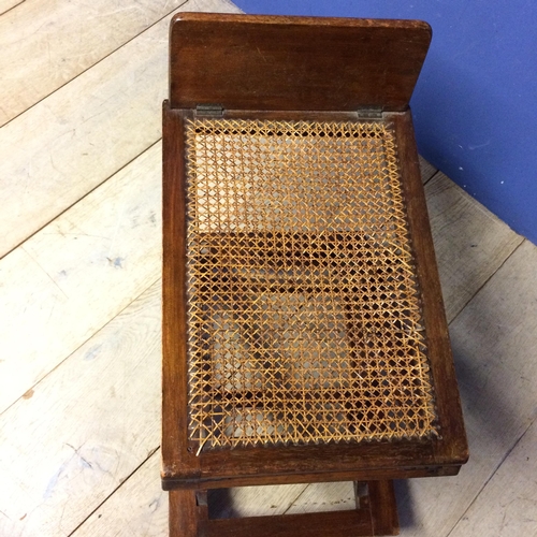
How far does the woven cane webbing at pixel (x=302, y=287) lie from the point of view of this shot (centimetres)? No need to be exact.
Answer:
126cm.
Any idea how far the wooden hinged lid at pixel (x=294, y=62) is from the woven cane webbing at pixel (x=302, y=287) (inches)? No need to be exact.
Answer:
11in.
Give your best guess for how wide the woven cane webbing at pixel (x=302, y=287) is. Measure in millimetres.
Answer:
291mm.
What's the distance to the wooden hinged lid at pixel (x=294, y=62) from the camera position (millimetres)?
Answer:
1248mm.
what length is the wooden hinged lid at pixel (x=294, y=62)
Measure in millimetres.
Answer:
326mm.
